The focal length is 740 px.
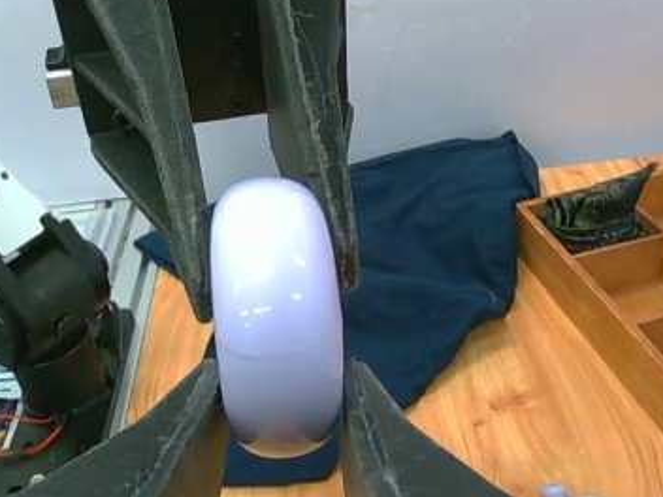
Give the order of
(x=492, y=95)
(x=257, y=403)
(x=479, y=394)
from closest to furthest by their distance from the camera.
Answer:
(x=257, y=403), (x=479, y=394), (x=492, y=95)

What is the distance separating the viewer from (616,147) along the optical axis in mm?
815

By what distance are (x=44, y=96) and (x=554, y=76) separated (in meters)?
0.52

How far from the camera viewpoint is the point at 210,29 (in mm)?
185

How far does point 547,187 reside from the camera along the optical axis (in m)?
0.76

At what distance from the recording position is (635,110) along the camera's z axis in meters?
0.79

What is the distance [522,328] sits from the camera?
0.58 metres

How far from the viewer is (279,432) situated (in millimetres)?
112

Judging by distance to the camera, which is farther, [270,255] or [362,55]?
[362,55]

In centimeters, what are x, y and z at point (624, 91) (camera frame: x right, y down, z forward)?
(30.6, -16.4, 77.8)

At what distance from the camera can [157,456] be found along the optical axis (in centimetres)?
9.2

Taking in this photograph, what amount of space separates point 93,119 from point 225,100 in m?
0.04

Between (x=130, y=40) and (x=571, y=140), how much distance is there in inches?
28.90

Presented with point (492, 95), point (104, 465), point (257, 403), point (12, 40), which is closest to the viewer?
point (104, 465)

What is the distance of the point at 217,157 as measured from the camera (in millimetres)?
795

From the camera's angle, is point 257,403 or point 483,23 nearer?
point 257,403

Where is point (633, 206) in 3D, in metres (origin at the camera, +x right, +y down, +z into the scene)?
(0.240, -0.033, 0.587)

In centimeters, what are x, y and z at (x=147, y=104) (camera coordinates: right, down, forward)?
(-3.5, -2.7, 14.0)

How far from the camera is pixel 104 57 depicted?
17.7 cm

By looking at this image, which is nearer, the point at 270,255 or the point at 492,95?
the point at 270,255

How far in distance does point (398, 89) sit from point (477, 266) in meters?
0.24

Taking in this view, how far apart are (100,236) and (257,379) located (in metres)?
0.69

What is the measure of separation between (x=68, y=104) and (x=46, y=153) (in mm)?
636
